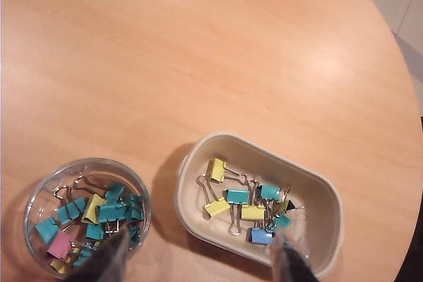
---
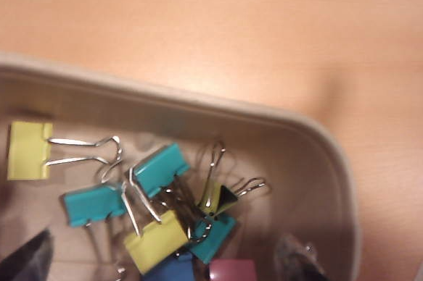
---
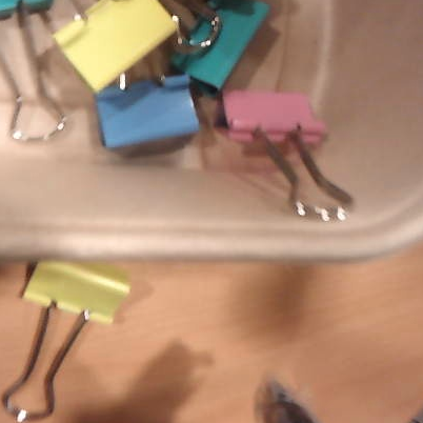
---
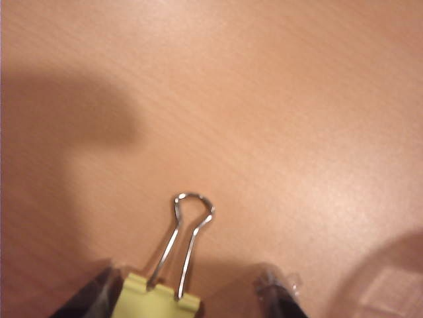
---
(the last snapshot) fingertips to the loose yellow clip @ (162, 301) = left 0.8 centimetres, down 0.5 centimetres and back 0.4 centimetres
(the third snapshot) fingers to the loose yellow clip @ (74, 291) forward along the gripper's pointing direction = 3.9 centimetres
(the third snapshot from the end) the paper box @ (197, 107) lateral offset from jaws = right 0.9 centimetres
